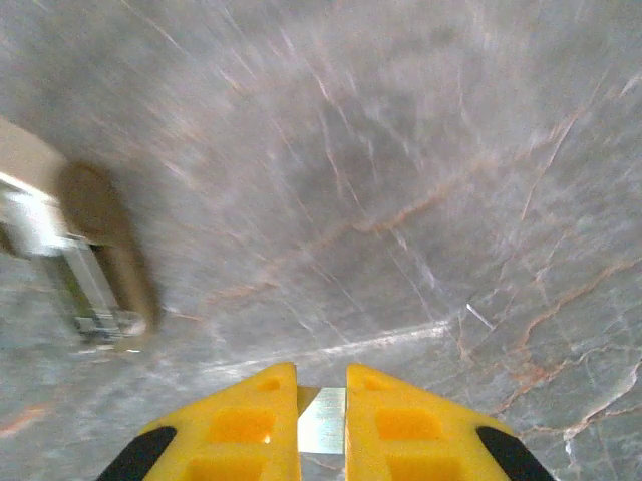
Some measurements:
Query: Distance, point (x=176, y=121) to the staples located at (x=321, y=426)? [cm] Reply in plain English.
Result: The estimated distance from the staples located at (x=321, y=426) to point (x=176, y=121) is 9.7 centimeters.
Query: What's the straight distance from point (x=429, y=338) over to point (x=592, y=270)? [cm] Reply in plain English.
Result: Point (x=429, y=338) and point (x=592, y=270) sit about 5.5 centimeters from each other.
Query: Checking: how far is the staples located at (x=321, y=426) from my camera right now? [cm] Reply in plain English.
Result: The staples located at (x=321, y=426) has a depth from the camera of 8.8 centimeters.
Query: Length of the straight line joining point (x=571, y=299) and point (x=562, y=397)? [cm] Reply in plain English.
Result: The Euclidean distance from point (x=571, y=299) to point (x=562, y=397) measures 3.7 centimeters.
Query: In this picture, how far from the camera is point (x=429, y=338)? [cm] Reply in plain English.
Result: The depth of point (x=429, y=338) is 13.2 centimeters.
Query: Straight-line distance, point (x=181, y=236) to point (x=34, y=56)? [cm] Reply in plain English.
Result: A string stretched from point (x=181, y=236) to point (x=34, y=56) would measure 7.0 centimeters.
